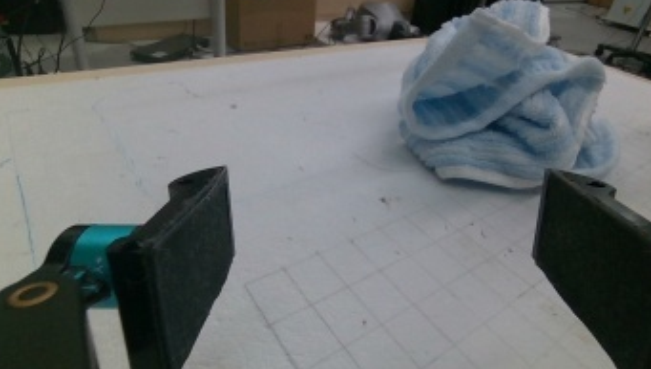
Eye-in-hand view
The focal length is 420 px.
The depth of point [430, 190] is 26.0 cm.
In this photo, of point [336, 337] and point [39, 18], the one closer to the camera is point [336, 337].
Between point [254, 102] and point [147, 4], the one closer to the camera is point [254, 102].
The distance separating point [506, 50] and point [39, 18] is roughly 234.9 cm.
